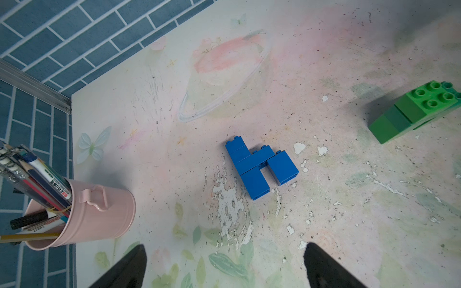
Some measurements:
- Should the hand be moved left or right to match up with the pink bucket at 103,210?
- left
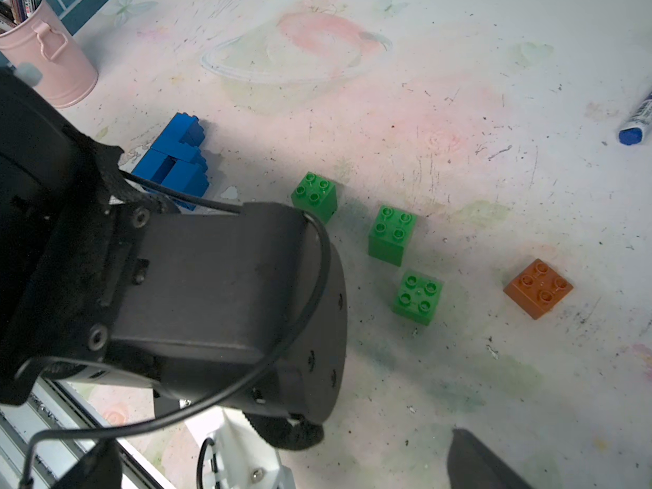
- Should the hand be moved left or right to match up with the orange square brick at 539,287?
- right
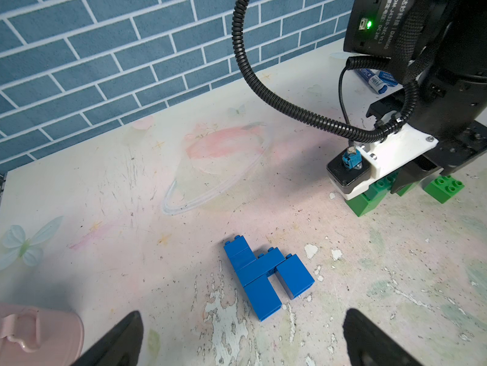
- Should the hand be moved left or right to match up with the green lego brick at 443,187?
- right
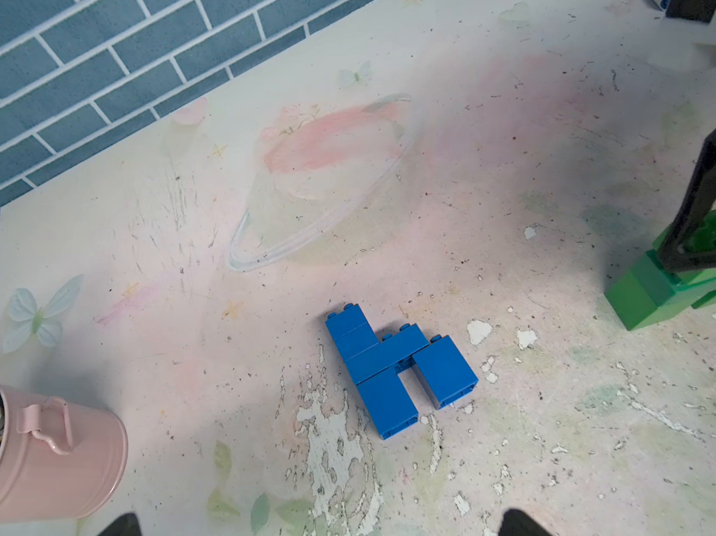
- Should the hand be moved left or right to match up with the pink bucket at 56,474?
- left
